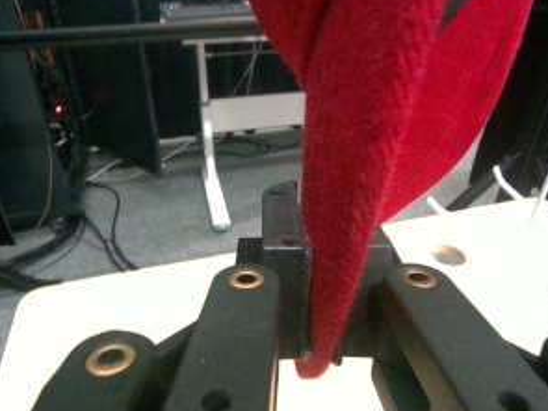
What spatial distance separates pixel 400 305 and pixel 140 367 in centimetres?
4.3

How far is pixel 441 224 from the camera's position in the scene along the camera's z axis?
613 millimetres

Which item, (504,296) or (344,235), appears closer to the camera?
(344,235)

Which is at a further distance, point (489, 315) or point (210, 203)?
point (210, 203)

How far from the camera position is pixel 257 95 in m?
1.652

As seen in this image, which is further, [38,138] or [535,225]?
[38,138]

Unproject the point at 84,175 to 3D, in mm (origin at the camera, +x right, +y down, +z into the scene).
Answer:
(-810, -127, 1703)

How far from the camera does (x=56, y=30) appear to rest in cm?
86.6

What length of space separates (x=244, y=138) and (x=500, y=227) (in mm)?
1700

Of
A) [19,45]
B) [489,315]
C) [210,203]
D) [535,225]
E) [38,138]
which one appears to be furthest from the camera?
[210,203]

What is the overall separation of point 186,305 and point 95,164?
163.8cm

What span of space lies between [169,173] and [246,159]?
380 mm

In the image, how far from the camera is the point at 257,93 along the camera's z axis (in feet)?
5.641

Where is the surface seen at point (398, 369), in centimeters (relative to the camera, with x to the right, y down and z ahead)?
(2.3, 3.1, 7.6)

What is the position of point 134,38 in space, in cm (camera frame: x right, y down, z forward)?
(-32.0, -38.5, 91.4)

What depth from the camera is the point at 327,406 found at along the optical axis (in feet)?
1.226

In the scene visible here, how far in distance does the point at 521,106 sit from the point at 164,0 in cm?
133.2

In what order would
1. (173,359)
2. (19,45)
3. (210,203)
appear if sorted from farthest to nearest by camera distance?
(210,203)
(19,45)
(173,359)

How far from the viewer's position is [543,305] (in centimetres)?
48.3

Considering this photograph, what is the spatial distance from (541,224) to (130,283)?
1.987 feet

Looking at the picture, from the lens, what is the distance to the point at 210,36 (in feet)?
3.284

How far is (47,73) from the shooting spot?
1518 millimetres

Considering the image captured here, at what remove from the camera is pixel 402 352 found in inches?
2.89
